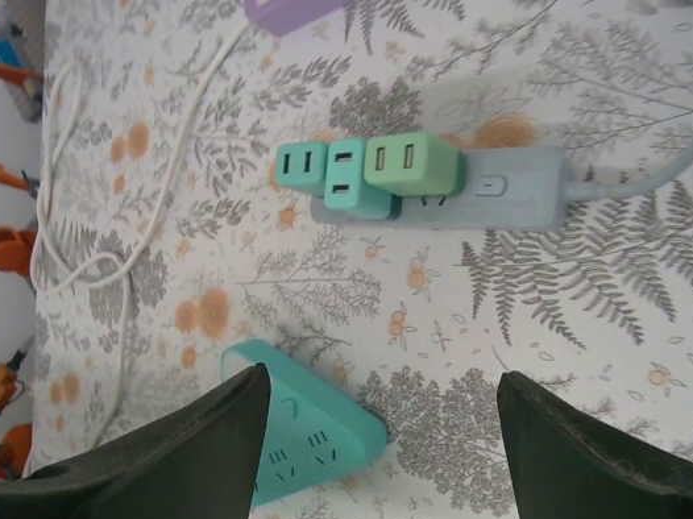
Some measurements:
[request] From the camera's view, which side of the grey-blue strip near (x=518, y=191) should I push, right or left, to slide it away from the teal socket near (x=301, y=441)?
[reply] left
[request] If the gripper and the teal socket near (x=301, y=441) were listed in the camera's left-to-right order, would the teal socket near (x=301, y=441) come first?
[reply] yes
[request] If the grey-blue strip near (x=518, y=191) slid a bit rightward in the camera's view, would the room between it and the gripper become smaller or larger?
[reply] larger
